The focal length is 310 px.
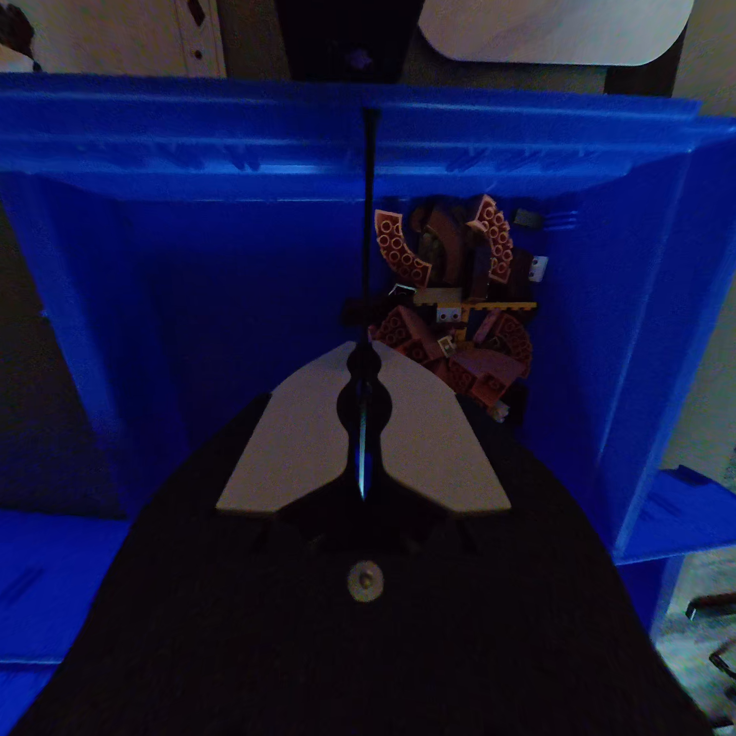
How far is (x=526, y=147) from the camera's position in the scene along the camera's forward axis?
0.121 metres

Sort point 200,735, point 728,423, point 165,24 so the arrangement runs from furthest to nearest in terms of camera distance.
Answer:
point 728,423 → point 165,24 → point 200,735

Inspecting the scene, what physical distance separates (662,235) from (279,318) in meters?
0.208

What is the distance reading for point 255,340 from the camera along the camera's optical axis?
212 millimetres

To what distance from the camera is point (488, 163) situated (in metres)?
0.137

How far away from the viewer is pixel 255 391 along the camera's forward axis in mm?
224

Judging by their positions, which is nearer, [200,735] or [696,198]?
[200,735]

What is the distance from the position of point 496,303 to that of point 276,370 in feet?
0.515

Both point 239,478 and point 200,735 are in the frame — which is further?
point 239,478

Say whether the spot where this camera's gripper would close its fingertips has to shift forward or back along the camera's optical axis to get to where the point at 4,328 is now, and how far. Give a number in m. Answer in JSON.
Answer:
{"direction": "forward", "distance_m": 0.055}

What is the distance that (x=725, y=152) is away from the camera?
0.386 feet

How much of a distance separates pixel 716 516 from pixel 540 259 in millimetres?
209

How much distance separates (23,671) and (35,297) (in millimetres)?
350

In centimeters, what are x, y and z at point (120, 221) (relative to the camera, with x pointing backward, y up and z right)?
(-17.3, 8.2, -13.9)

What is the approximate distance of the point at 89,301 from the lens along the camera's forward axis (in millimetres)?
152

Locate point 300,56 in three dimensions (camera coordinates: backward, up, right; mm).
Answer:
(-153, 154, -33)

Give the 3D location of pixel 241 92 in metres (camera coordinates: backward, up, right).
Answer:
(-0.086, 0.077, -0.035)

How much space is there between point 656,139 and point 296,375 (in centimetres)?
16.3

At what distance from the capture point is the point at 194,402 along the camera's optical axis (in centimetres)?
22.0

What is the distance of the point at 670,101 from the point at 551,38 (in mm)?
135

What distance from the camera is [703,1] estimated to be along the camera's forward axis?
0.185 m

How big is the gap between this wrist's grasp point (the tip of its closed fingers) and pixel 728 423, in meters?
0.373

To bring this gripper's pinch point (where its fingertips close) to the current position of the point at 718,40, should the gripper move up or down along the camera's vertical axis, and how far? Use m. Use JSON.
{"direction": "up", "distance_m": 0.194}

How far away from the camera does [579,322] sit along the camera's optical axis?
188 millimetres

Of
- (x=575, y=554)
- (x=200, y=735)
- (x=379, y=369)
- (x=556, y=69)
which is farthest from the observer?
(x=556, y=69)

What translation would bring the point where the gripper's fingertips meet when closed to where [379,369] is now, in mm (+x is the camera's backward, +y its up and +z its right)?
(36, -11, 5)

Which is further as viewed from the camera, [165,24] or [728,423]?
[728,423]
